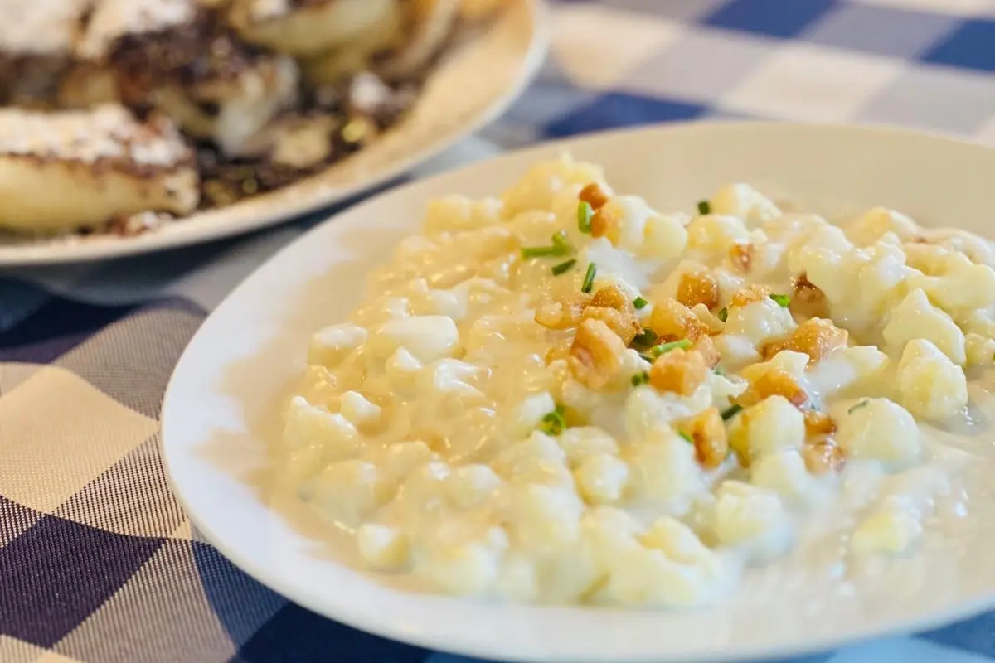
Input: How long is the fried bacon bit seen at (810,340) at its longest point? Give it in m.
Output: 0.02 m
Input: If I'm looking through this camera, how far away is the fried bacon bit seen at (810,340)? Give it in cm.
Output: 35 cm
